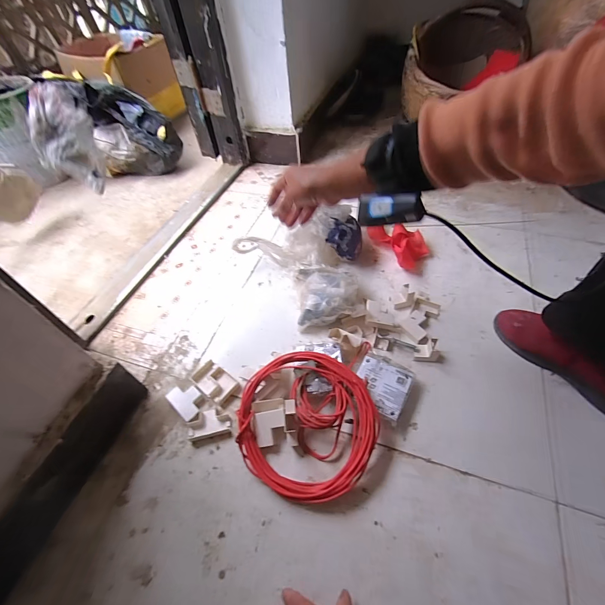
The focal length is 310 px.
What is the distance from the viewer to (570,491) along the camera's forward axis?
0.427m

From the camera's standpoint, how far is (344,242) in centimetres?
65.1

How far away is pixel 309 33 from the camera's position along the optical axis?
34.44 inches

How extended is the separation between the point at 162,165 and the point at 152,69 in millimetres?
450

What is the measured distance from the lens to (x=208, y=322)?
2.114 ft

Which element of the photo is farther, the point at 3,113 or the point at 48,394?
the point at 3,113

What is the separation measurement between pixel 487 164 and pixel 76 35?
6.499 ft

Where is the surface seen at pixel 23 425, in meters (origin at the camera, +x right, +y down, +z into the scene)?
(-0.347, 0.152, 0.392)

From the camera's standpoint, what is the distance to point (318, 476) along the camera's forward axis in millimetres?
462

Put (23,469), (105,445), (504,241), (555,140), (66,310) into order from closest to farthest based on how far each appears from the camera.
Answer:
1. (555,140)
2. (23,469)
3. (105,445)
4. (504,241)
5. (66,310)

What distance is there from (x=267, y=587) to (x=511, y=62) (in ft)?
4.667

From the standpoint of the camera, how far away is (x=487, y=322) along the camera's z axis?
597 mm

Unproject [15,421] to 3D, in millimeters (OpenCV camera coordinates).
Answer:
(-349, 145, 383)

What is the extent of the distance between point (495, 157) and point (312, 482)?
1.485 feet

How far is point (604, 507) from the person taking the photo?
1.357 feet

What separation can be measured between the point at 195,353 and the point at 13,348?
27.5cm

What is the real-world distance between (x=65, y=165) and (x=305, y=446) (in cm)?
87.2

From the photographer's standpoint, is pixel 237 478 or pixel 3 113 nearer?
pixel 237 478

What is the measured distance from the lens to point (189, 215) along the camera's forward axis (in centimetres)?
86.2

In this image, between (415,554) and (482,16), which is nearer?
(415,554)

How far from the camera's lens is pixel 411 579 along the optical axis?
38.4 cm

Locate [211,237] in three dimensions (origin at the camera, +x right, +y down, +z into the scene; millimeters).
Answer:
(-233, -167, 805)

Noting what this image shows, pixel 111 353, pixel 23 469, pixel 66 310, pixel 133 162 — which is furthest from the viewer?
pixel 133 162
